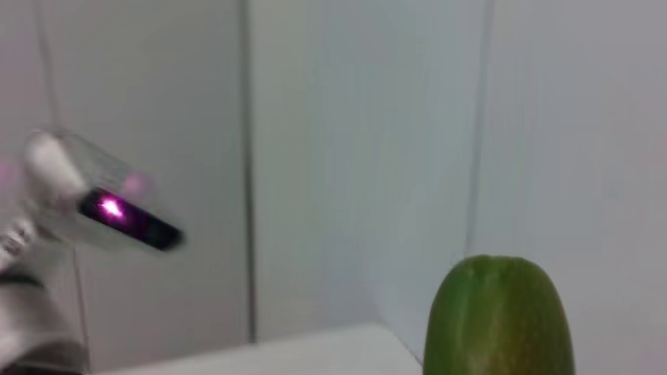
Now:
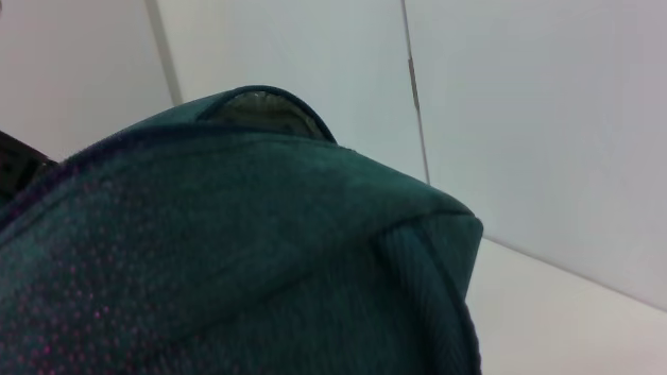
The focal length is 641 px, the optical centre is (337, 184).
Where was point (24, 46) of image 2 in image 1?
[133, 85]
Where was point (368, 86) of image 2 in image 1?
[428, 271]
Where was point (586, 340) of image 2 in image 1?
out of view
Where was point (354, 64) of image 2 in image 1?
[421, 247]
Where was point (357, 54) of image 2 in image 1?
[425, 243]
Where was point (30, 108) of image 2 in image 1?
[123, 139]
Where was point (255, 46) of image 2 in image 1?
[337, 171]
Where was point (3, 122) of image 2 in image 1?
[97, 146]
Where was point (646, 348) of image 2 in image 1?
out of view
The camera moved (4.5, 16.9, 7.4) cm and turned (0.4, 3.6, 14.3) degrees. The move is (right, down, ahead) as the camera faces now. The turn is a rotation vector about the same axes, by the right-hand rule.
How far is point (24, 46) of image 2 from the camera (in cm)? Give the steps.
Same point in image 1: (133, 85)
Lens distortion: small
Without the rotation = (133, 85) rotated by (-0.4, -3.6, -14.3) degrees = (70, 147)
Disparity in y = 147 - 46 = 101 px
Pixels from centre = 147 - 184 = -37 px
Depth = (focal length * move down - pixels from centre * move ahead) / disparity = (641 * 16.9 - (-37) * 7.4) / 101 = (10832.9 - (-273.8)) / 101 = 11106.7 / 101 = 110.0 cm
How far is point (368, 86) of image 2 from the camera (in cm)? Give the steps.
Same point in image 1: (428, 271)
Lens distortion: small
Without the rotation = (428, 271) rotated by (-0.4, -3.6, -14.3) degrees = (407, 255)
Disparity in y = 255 - 86 = 169 px
Pixels from centre = 255 - 184 = 71 px
Depth = (focal length * move down - pixels from centre * move ahead) / disparity = (641 * 16.9 - 71 * 7.4) / 169 = (10832.9 - 525.4) / 169 = 10307.5 / 169 = 61.0 cm
